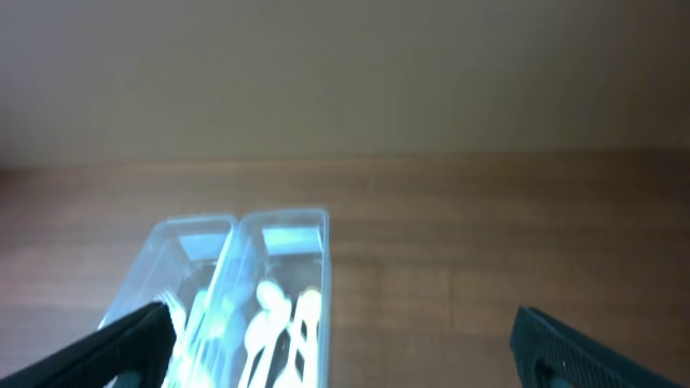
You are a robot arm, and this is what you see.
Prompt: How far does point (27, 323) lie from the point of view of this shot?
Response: 53.8cm, roughly.

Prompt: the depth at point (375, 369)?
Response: Maybe 42.8cm.

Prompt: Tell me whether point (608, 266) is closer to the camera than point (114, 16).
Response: Yes.

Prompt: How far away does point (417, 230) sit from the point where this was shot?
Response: I'd estimate 58.6cm.

